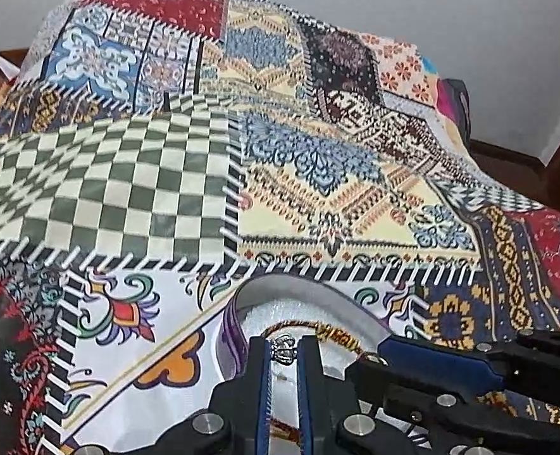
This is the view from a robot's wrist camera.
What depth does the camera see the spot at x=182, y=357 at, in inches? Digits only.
6.5
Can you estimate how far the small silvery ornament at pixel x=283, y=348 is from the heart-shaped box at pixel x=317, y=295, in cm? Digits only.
3.2
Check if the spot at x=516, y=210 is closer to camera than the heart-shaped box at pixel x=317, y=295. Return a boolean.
False
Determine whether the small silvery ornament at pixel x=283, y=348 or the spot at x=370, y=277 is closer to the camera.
small silvery ornament at pixel x=283, y=348
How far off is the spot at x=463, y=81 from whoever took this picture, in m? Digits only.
1.549
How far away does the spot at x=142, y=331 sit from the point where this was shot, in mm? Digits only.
164
